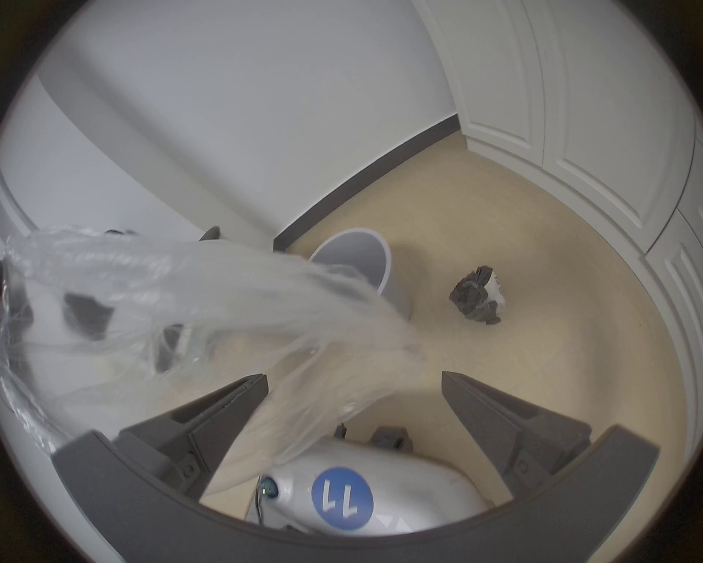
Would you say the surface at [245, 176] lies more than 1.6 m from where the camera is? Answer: No
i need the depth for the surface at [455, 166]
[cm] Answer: 67.6 cm
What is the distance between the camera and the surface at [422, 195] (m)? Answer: 0.696 m
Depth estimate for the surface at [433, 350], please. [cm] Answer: 43.8 cm
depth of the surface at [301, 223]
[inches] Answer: 38.3 in
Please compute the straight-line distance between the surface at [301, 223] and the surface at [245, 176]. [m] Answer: 0.368 m
